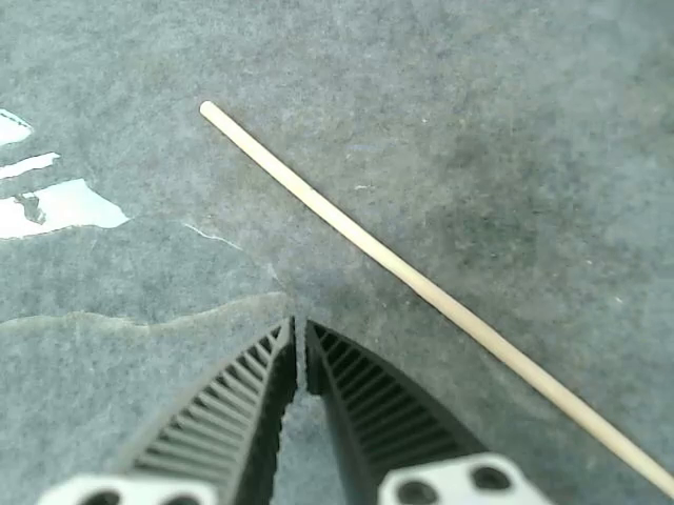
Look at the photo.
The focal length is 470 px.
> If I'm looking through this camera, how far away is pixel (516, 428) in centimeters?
16 cm.
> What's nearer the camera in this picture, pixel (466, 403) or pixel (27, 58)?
Pixel (466, 403), it seems.
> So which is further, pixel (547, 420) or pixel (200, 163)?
Pixel (200, 163) is further.
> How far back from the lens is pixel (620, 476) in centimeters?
Maybe 15 cm.
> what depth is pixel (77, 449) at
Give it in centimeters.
Its depth is about 17 cm.
